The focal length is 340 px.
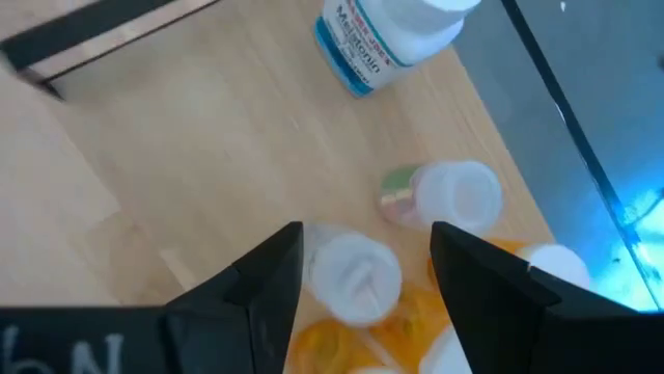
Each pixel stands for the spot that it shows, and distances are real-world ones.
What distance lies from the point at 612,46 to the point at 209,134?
200.7 cm

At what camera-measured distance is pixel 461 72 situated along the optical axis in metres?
0.209

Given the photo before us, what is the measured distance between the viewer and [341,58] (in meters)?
0.169

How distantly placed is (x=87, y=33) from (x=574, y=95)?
5.862 ft

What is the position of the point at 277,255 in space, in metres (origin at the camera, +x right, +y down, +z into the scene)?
(-0.014, 0.017, 0.083)

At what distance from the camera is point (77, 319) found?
1.34 inches

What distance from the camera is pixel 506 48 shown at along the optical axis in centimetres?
134.9

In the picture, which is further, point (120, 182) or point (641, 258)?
point (641, 258)

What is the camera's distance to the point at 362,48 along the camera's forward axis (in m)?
0.149

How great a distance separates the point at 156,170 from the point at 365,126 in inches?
4.33

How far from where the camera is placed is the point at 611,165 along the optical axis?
150.6 cm

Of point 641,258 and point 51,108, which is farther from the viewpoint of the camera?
point 641,258

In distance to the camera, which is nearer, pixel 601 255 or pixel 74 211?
pixel 74 211

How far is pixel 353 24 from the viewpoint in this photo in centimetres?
14.4

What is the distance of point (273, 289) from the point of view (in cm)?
7.5

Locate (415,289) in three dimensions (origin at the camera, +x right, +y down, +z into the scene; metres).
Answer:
(0.048, 0.059, 0.193)

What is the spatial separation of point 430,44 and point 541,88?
155.6cm

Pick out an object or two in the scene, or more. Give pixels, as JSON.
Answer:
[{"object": "orange white-capped pill bottle", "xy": [359, 286]}]
